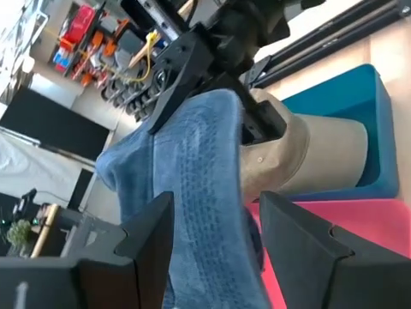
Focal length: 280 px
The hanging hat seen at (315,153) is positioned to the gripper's right.
